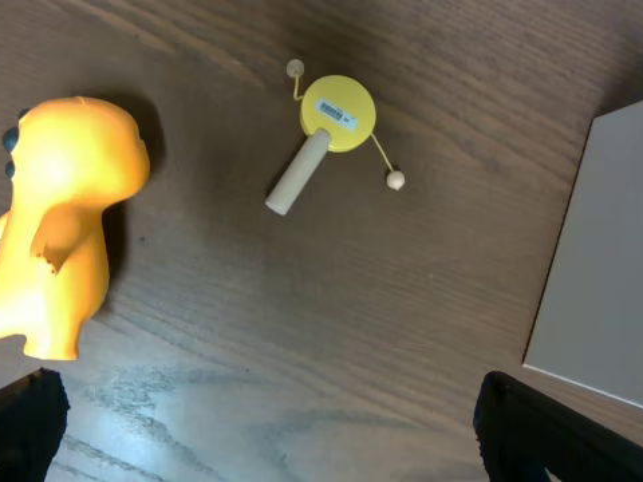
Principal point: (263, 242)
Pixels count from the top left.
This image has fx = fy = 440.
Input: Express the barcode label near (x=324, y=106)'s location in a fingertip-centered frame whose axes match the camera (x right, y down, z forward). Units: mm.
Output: (39, -121, 184)
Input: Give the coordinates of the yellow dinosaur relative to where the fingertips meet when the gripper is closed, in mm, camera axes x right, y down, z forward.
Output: (-92, -71, 121)
